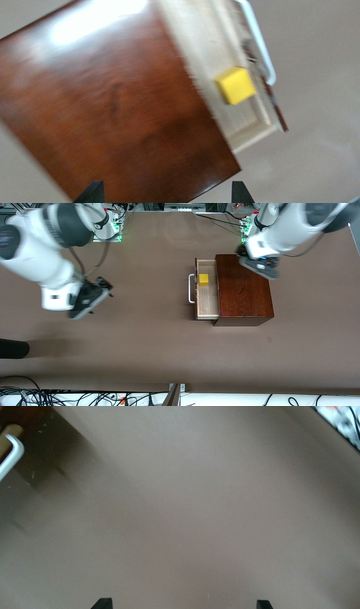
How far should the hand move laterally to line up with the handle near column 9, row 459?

Left: 0.323 metres.

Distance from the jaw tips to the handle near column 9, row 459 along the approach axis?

0.276 metres.

